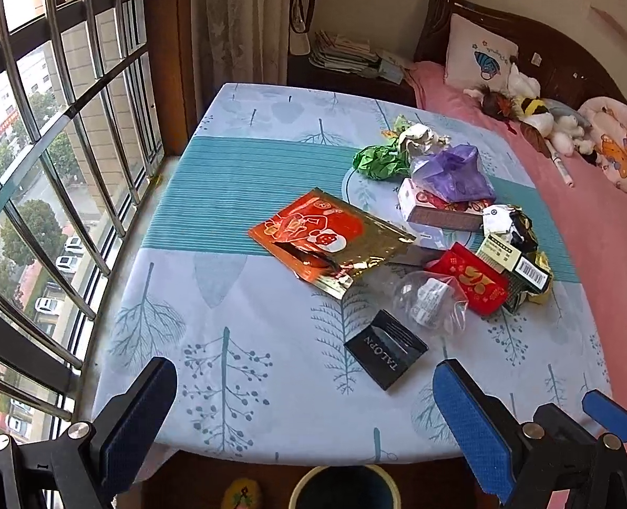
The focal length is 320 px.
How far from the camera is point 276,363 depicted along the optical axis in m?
0.234

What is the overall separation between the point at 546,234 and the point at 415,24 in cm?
144.6

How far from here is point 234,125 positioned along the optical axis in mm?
420

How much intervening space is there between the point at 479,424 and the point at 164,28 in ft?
3.132

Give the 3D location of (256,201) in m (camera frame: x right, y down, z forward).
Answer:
(-0.059, -0.056, 0.334)

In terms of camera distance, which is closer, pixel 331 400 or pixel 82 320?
pixel 331 400

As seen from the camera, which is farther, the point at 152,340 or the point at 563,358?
the point at 563,358

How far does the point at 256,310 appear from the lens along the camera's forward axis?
25.8 centimetres

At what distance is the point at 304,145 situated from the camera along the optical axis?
0.407 m

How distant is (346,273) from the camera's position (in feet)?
0.884

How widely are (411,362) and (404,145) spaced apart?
267mm

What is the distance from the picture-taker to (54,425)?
0.384m

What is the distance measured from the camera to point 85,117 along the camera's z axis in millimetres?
493

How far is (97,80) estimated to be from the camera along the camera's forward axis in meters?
0.483

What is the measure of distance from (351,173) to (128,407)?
1.174 feet

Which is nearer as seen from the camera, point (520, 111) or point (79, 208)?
point (79, 208)

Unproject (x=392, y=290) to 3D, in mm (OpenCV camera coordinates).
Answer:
(73, 32, 289)
